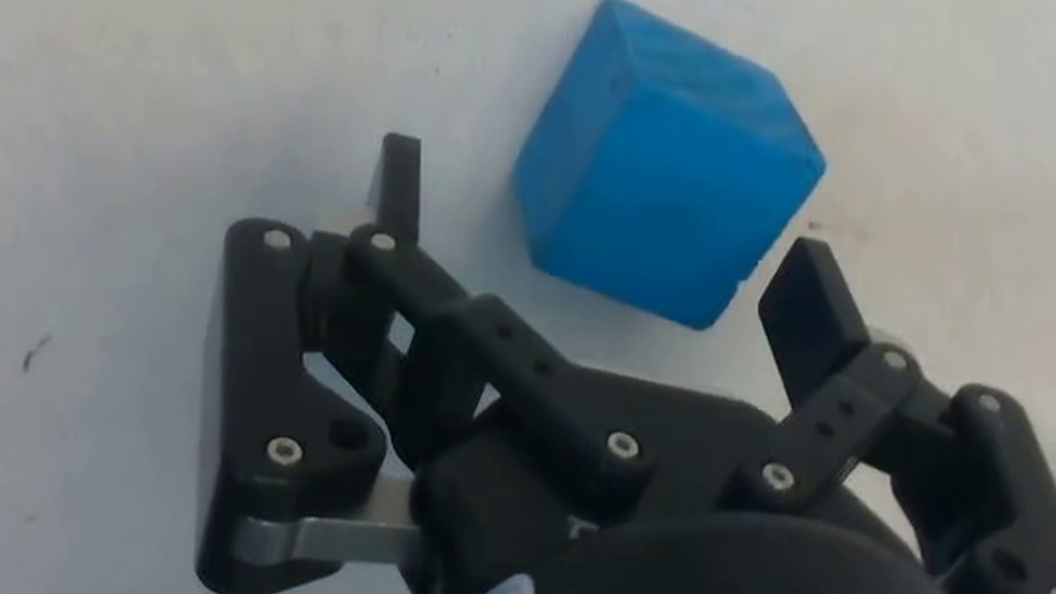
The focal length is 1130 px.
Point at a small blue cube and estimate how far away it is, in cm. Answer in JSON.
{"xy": [669, 159], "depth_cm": 24.2}
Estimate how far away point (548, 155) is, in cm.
27.3
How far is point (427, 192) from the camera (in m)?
0.303
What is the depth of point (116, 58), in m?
0.278
